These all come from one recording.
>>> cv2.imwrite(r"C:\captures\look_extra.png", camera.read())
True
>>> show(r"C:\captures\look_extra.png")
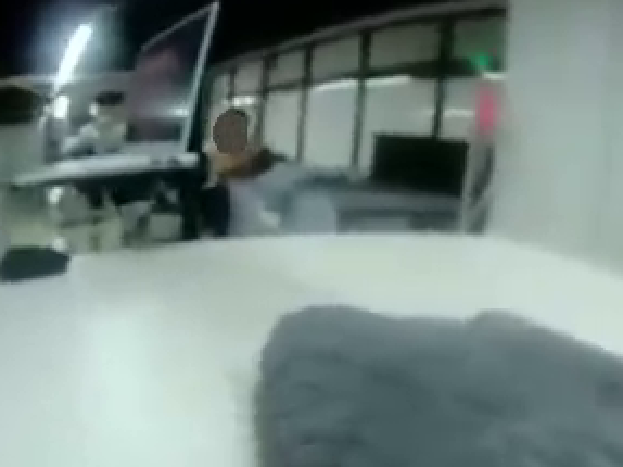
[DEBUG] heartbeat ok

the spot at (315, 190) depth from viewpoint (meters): 2.42
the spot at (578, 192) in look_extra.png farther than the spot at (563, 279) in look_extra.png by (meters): 1.61
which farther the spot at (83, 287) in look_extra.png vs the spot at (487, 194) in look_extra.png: spot at (487, 194) in look_extra.png
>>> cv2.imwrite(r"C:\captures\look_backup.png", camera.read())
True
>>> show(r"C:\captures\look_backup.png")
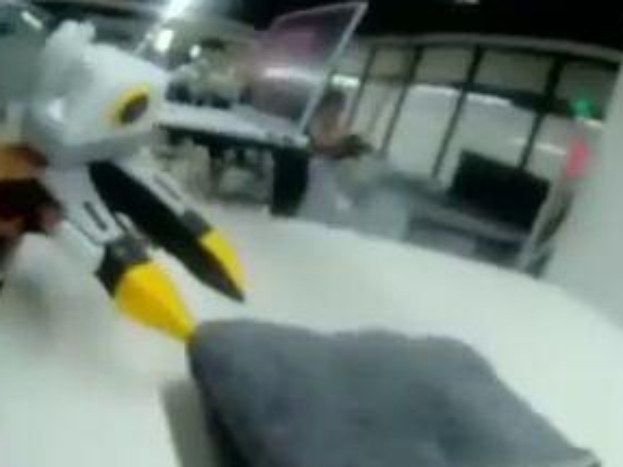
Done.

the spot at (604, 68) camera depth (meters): 3.18
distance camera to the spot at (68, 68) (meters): 0.22
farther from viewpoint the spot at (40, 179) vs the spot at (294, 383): spot at (40, 179)
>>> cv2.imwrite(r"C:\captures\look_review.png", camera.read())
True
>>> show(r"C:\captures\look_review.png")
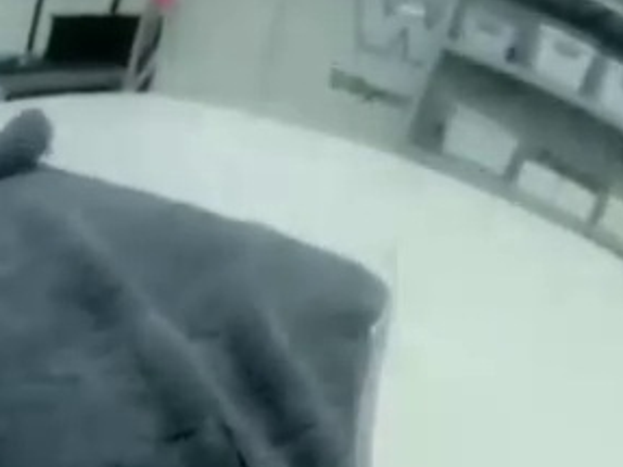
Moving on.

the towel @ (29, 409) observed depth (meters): 0.12
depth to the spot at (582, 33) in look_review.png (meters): 2.27
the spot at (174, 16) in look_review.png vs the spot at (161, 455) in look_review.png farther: spot at (174, 16) in look_review.png
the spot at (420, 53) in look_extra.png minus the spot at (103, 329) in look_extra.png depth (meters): 3.78
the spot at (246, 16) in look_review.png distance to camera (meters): 2.65
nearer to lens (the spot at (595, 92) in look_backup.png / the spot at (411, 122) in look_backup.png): spot at (595, 92) in look_backup.png
